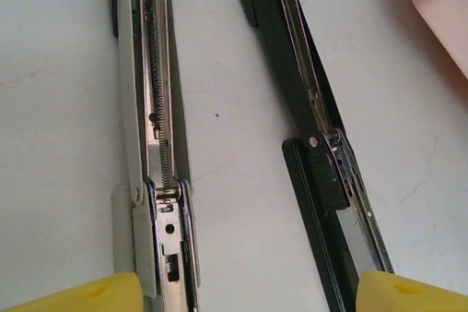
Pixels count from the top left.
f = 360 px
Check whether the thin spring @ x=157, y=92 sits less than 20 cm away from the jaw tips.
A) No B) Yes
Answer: B
